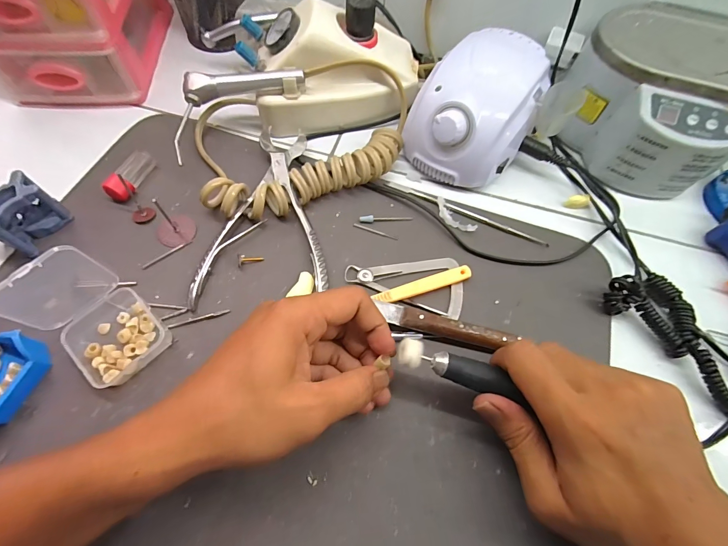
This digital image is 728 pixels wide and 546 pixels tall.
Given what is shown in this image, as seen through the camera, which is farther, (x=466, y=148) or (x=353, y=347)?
(x=466, y=148)

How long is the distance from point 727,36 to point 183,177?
51.8 centimetres

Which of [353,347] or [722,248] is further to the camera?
[722,248]

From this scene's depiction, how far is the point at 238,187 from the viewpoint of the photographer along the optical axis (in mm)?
297

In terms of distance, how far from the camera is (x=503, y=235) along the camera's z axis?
32.1cm

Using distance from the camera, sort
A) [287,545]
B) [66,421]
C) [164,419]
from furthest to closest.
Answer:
[66,421]
[287,545]
[164,419]

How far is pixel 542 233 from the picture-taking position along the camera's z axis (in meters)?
0.323

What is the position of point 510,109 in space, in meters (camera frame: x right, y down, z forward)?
(0.127, -0.141, 0.301)

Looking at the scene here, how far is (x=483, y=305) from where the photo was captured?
29.1 centimetres

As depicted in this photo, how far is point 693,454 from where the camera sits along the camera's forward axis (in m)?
0.191

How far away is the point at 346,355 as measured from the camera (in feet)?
0.821

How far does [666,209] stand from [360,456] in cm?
40.2

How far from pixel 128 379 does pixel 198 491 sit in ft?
0.313

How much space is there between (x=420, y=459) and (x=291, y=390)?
0.115 m

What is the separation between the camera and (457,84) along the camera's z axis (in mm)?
306

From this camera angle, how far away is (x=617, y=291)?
11.04 inches

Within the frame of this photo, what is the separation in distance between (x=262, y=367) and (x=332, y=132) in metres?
0.277

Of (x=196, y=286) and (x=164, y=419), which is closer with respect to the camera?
(x=164, y=419)

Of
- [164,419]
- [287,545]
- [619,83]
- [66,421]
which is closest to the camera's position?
[164,419]

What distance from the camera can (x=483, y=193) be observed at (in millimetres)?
346

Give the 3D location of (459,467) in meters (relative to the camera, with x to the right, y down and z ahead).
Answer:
(0.065, 0.133, 0.237)

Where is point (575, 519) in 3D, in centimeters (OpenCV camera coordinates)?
(11.1, 12.9, 18.2)

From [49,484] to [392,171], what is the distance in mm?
328
